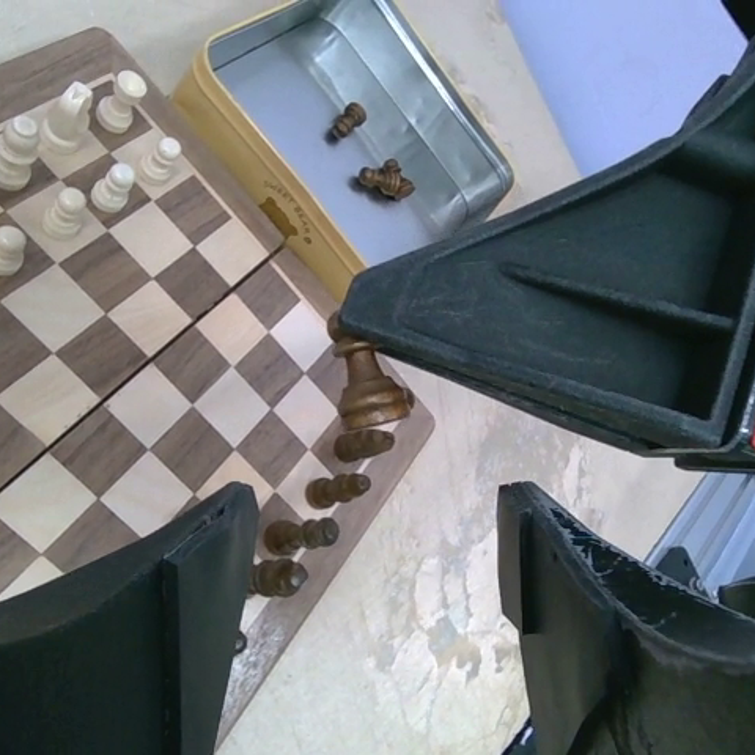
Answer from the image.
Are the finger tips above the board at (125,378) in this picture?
No.
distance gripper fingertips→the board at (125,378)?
The fingertips are 8.1 in from the board at (125,378).
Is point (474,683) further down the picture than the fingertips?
Yes.
